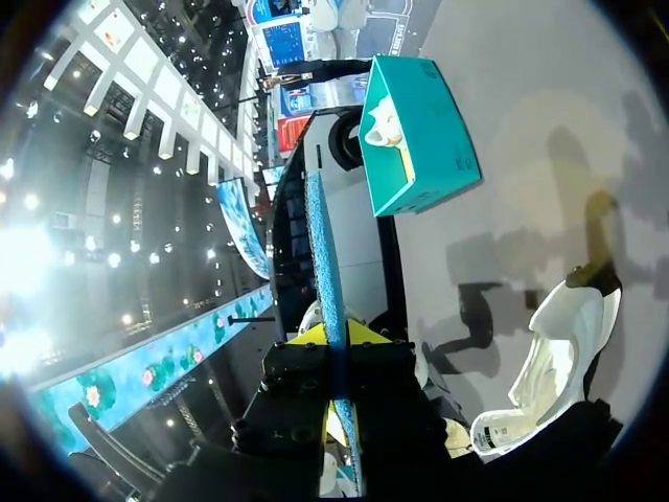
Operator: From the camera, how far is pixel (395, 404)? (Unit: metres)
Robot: Around 0.060 metres.
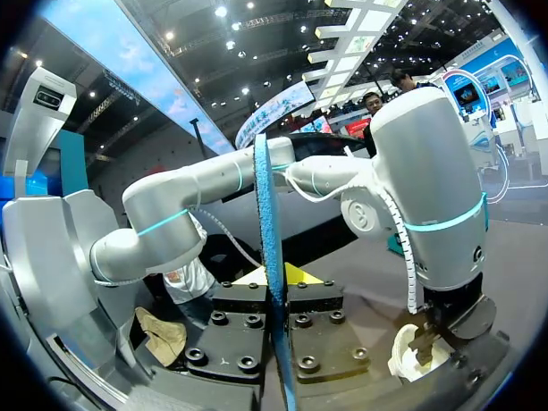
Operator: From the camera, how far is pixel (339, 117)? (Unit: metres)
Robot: Around 6.124 metres.
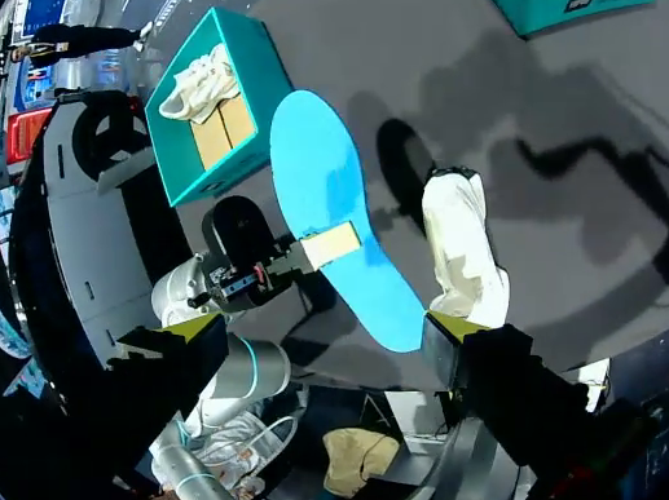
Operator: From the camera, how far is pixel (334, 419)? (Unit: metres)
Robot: Around 1.944 metres.
